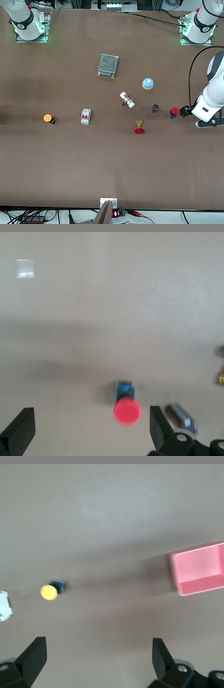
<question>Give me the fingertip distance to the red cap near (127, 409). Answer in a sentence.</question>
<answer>The gap is 11.8 cm.</answer>
